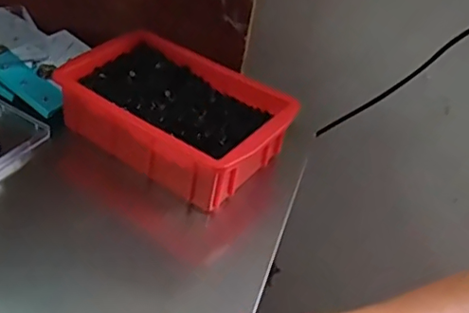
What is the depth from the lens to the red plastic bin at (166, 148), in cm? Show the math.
Opposite edges: (81, 54), (266, 165)
Actual size parallel to the image plane ≈ 20.6 cm
Size in pixels = sqrt((266 - 81)^2 + (165 - 54)^2) = 216 px
Focal length ≈ 560 px
Distance from the camera = focal length * actual size / size in pixels = 560 * 20.6 / 216 = 53.4 cm
